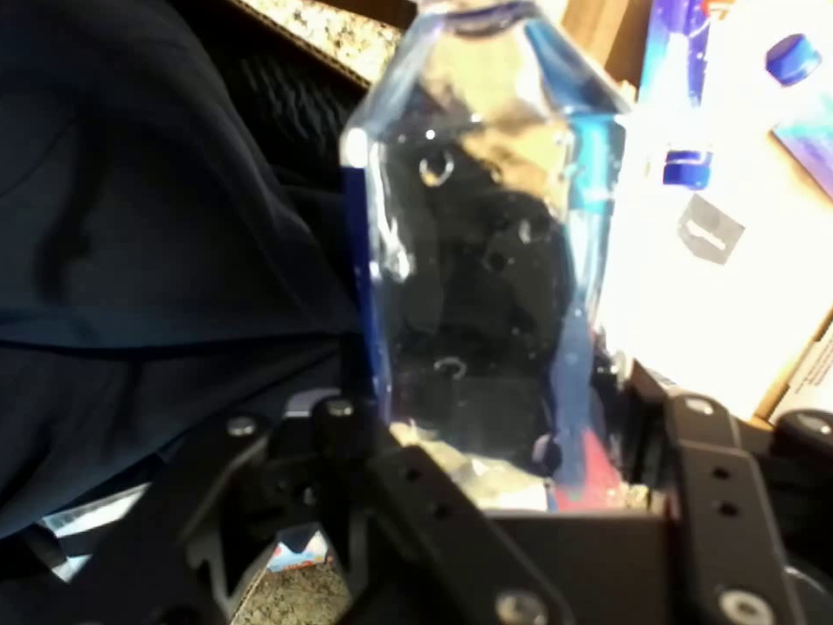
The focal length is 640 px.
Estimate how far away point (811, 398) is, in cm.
54.6
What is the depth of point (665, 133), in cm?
47.6
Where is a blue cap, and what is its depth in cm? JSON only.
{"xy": [793, 59], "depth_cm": 44.3}
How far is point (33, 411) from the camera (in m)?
0.326
